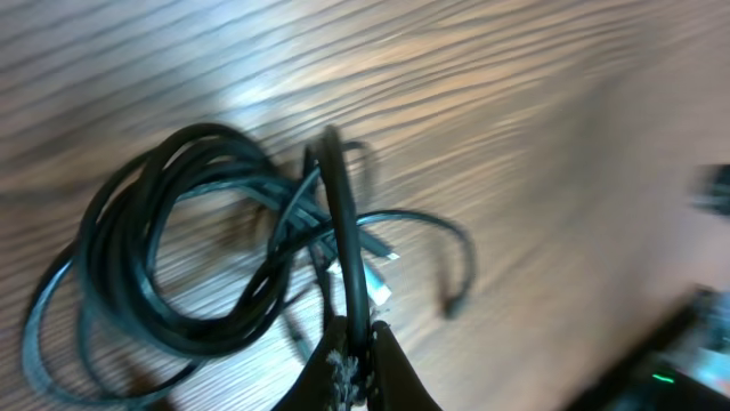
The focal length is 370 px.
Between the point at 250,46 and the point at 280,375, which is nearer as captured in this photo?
the point at 250,46

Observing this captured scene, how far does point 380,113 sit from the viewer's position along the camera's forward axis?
7.67 inches

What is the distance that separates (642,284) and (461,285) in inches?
9.42

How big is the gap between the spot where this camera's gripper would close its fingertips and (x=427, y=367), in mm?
187

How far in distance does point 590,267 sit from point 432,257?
0.172 metres

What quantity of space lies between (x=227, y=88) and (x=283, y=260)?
0.079m

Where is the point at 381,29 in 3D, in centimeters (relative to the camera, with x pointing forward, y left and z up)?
(18.4, -0.8, 8.8)

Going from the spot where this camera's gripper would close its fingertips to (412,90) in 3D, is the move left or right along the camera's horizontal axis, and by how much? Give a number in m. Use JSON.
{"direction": "right", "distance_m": 0.026}

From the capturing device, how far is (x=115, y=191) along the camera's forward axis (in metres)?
0.149

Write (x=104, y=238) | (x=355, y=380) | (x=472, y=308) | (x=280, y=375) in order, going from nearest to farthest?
(x=355, y=380), (x=104, y=238), (x=280, y=375), (x=472, y=308)

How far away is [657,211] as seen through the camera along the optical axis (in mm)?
343

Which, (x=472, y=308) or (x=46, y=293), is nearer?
(x=46, y=293)

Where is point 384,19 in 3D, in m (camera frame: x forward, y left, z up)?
(0.183, -0.009, 0.092)

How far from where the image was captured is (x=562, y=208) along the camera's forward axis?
0.281 meters

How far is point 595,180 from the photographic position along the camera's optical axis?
0.952 feet

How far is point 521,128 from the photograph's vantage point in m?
0.242

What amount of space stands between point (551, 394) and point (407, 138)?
0.956 ft

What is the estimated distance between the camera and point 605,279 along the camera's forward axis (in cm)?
33.3

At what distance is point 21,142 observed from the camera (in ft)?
0.442

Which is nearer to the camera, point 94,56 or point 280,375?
point 94,56

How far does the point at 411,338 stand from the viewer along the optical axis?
0.245 m

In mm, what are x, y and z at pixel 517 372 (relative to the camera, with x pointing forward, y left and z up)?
(308, -126, -139)

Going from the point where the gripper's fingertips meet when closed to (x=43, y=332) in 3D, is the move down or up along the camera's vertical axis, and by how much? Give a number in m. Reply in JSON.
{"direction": "down", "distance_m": 0.019}

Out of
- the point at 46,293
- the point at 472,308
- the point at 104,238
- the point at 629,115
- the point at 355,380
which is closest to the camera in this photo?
the point at 355,380

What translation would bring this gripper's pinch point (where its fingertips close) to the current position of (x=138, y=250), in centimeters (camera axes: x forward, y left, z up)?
(2.8, 7.5, 1.9)

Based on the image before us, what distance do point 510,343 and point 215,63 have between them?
282 mm
